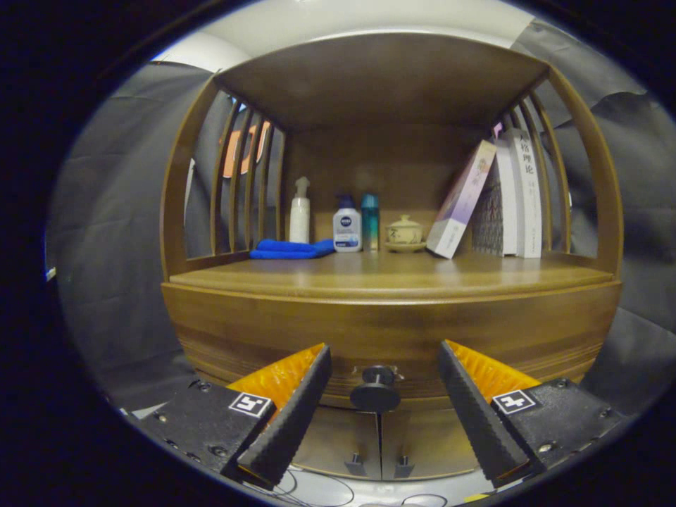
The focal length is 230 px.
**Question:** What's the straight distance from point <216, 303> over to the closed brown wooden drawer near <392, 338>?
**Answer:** I'd say 172 millimeters.

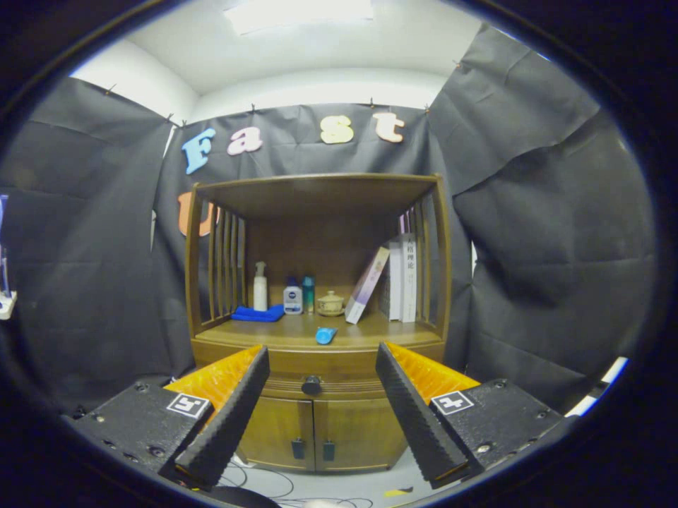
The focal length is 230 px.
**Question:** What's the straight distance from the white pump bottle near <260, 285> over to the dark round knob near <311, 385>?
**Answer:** I'd say 441 millimeters.

